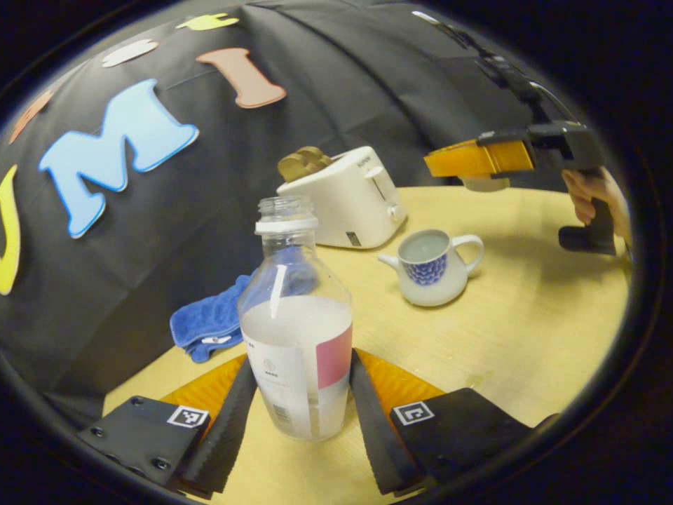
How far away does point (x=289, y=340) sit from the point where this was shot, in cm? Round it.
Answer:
Somewhere near 9 cm.
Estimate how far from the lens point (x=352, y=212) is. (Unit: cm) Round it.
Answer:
That's 35 cm.
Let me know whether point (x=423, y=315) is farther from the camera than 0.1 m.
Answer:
Yes
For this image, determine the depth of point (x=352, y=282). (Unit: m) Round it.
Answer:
0.36 m, roughly.
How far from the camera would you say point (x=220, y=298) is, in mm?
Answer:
Around 406 mm.
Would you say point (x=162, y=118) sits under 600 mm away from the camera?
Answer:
Yes
